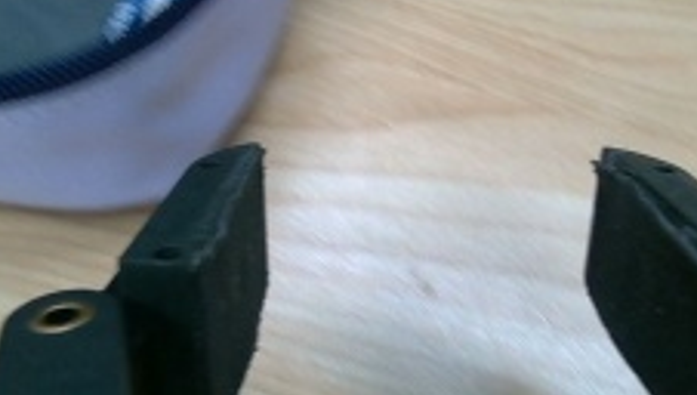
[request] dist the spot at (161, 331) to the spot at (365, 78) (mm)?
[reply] 108mm.
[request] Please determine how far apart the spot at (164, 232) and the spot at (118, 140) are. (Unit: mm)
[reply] 56mm.
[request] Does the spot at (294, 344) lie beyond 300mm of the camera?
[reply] No.
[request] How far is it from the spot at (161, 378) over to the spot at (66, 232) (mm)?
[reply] 88mm.
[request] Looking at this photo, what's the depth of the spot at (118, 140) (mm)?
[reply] 127mm.
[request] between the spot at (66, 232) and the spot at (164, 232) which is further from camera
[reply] The spot at (66, 232).
